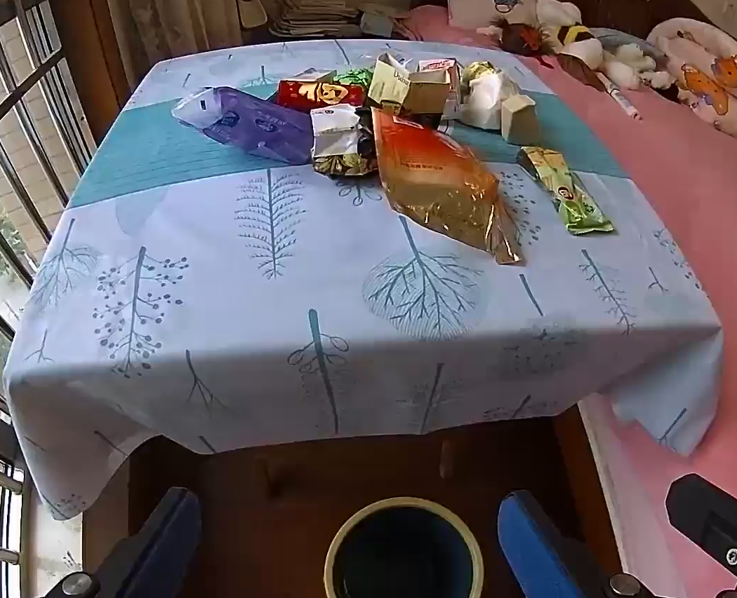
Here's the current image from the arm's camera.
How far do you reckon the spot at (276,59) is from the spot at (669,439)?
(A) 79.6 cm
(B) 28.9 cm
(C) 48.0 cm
A
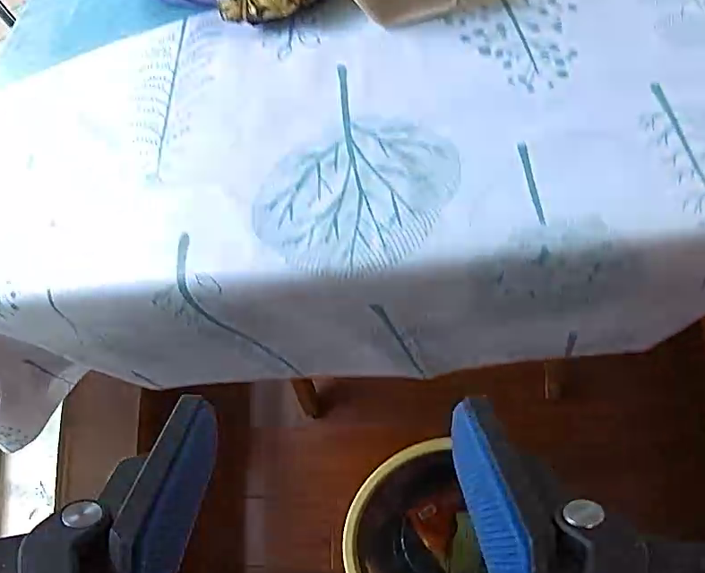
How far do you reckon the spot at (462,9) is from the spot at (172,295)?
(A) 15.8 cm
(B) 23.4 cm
B
